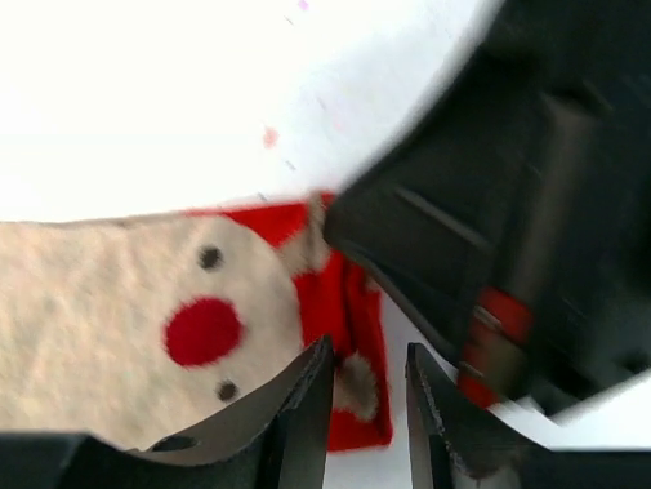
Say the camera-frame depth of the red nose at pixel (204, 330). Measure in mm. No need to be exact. Approximately 159 millimeters.
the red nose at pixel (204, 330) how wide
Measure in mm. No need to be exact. Approximately 24 millimeters.
